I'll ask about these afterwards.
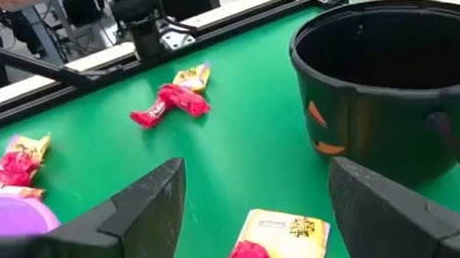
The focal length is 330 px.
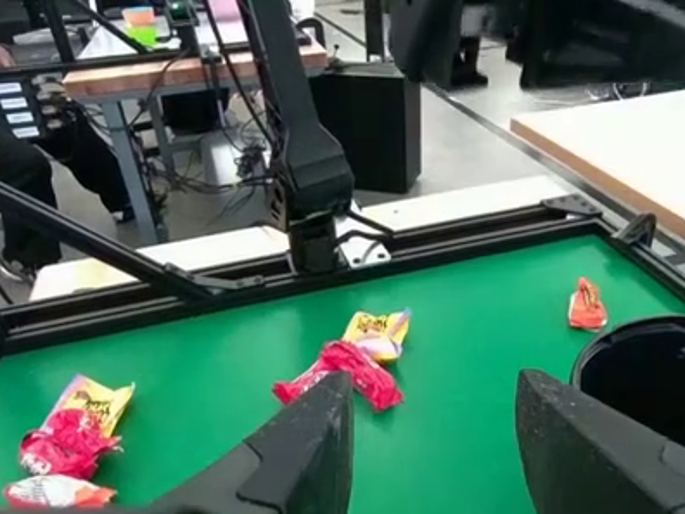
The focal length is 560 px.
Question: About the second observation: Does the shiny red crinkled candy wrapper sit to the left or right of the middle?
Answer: Left

